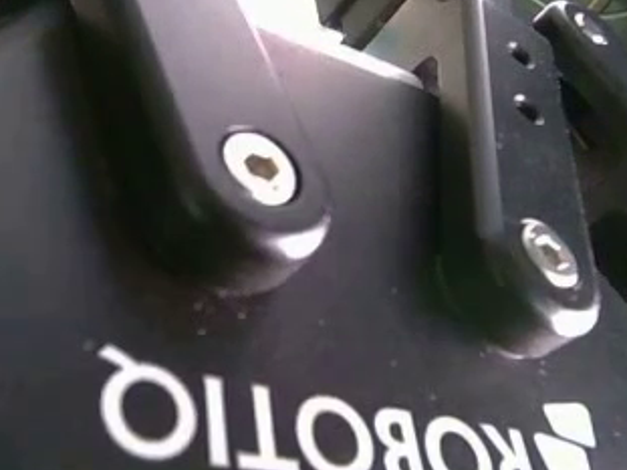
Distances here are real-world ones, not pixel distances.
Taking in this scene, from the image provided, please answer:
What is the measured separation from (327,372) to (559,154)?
49mm

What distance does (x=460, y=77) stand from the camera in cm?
11.0

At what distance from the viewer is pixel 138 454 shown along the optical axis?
61 millimetres

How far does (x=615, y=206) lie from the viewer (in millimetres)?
133

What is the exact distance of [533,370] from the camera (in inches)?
3.59

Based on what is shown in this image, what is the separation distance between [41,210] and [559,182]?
0.064m

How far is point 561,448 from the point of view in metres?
0.087

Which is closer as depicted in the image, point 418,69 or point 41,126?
point 41,126

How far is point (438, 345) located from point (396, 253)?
0.011 metres

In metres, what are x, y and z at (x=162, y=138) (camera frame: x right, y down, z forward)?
(-0.013, -0.009, 0.070)

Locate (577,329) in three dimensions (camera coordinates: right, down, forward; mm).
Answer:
(28, 10, 89)

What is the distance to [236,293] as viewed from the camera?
73 millimetres

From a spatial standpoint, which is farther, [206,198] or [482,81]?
[482,81]

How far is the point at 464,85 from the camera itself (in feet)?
0.353

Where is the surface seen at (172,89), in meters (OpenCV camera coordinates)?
(-0.013, -0.013, 0.072)

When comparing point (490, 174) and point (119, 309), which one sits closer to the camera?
point (119, 309)

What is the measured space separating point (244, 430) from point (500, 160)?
0.048 metres

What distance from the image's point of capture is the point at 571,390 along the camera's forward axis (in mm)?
93

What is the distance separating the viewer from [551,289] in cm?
8.8

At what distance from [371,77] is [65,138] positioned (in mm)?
46
